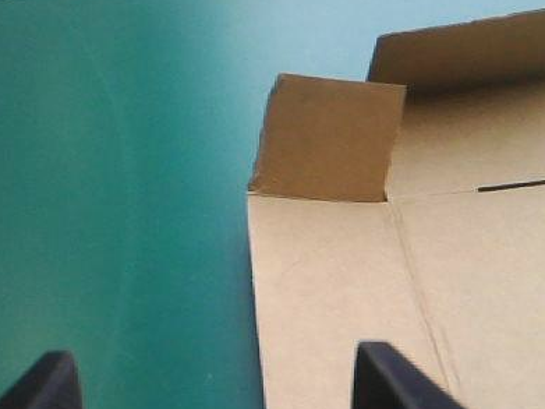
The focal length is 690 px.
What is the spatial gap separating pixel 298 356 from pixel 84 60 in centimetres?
37.3

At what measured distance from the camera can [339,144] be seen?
1.482 feet

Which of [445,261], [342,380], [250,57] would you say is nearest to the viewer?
[342,380]

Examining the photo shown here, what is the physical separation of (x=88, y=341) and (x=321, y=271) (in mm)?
154

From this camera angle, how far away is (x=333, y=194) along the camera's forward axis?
478mm

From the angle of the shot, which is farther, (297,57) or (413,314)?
(297,57)

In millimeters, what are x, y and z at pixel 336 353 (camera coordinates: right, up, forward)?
(37, -87, 406)

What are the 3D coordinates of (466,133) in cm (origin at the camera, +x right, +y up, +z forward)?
(14.1, 5.2, 52.3)

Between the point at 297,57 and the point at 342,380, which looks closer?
the point at 342,380

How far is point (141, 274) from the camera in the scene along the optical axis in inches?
18.03

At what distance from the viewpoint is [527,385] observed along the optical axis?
38.7 cm

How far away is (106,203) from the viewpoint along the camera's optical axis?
1.657ft

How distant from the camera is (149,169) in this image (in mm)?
526

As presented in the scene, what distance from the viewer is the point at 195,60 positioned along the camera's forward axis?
61.8 centimetres

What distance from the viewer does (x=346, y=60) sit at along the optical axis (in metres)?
0.60

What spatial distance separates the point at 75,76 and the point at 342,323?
0.35 metres

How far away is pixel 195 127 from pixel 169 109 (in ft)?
0.12

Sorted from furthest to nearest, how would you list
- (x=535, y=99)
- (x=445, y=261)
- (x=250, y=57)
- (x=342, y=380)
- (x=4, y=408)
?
(x=250, y=57) > (x=535, y=99) > (x=445, y=261) > (x=342, y=380) > (x=4, y=408)

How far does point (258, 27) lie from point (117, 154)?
0.20m

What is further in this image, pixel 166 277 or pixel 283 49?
pixel 283 49

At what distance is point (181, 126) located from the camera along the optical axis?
0.56m

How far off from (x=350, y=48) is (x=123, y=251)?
0.28 meters

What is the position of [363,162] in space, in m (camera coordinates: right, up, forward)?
(0.059, 0.027, 0.462)
